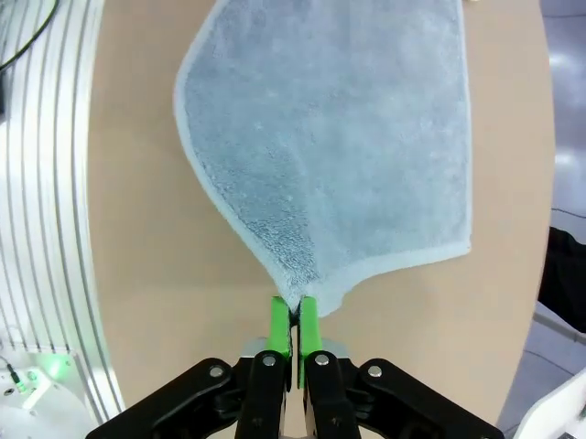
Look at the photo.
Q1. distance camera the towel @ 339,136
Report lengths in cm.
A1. The depth is 26.8cm.

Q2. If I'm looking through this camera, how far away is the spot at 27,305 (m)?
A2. 0.382m or so.

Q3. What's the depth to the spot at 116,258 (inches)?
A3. I'd estimate 10.9in.

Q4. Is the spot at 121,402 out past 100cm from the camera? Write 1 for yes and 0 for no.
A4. 0

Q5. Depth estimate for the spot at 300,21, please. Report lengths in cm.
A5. Roughly 24.8cm from the viewpoint.

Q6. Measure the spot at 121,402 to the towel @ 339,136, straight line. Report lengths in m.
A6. ~0.518m

